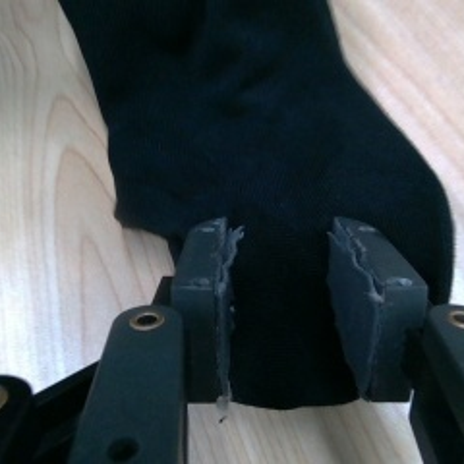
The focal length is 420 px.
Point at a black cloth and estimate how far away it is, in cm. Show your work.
Position in the image: (254, 140)
Opposite edges: (155, 233), (367, 98)
Size in the image = √((367 − 155)² + (233 − 98)²) = 251 px
Physical size ≈ 7.2 cm
Depth = focal length × physical size ÷ size in the image = 420 × 7.2 ÷ 251 = 12.0 cm
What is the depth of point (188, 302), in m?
0.07
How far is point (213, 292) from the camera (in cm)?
7.1
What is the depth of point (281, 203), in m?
0.10
